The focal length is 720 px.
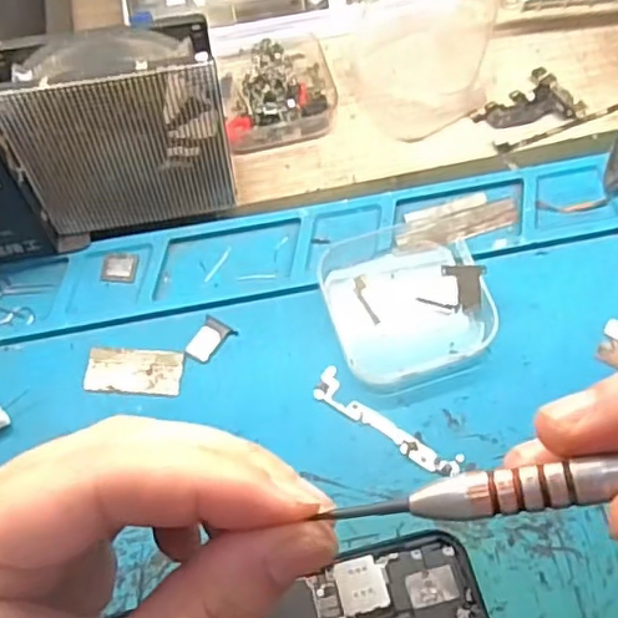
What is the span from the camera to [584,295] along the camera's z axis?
1.002ft

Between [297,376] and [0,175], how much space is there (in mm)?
136

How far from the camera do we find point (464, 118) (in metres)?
0.360

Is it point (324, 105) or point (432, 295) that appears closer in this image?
point (432, 295)

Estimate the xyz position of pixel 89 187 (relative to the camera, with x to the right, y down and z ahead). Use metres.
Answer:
(-0.090, -0.050, 0.300)

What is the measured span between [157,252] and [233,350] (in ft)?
0.193

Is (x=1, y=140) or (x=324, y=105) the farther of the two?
(x=324, y=105)

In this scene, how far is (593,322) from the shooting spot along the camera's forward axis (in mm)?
298

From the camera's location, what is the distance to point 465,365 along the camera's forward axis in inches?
11.46

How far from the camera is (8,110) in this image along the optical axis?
0.845 ft

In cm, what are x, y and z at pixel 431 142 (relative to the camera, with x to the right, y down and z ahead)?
(6.0, -8.1, 35.5)

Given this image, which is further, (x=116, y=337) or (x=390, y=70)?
(x=390, y=70)

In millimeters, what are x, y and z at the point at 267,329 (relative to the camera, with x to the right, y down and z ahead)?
(-17, 9, 302)

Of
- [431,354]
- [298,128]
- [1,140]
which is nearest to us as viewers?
[1,140]

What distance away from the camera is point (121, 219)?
32.1cm

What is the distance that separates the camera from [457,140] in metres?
0.353

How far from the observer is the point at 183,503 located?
0.473 feet

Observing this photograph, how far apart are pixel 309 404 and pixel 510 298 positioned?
97mm

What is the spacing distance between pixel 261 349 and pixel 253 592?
158mm

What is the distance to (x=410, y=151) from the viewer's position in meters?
0.352

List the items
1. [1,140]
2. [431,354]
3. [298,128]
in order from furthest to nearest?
[298,128]
[431,354]
[1,140]

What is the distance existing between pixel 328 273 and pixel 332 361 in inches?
1.53

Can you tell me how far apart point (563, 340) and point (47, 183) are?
0.219m
